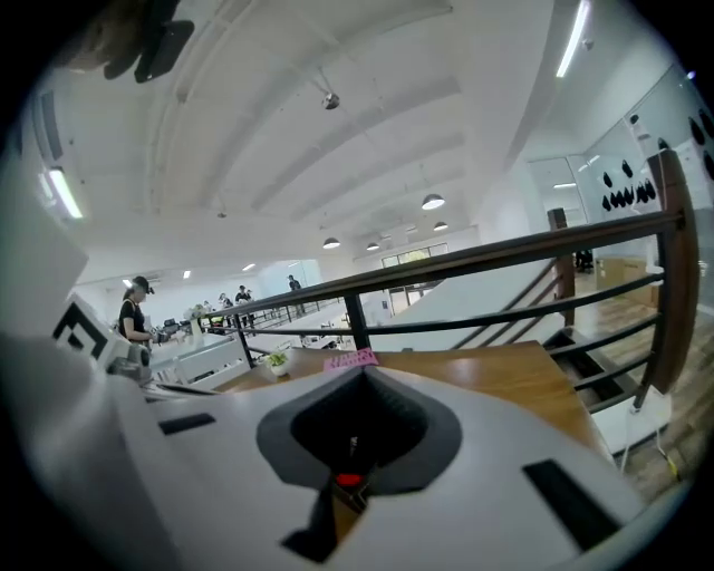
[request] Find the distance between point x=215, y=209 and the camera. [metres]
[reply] 3.01
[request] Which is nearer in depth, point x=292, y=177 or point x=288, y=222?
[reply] point x=292, y=177
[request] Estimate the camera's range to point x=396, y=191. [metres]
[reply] 4.41
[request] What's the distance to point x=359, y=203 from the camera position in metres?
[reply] 4.78
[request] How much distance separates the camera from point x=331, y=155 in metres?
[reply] 2.92
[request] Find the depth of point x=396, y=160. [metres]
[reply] 3.28
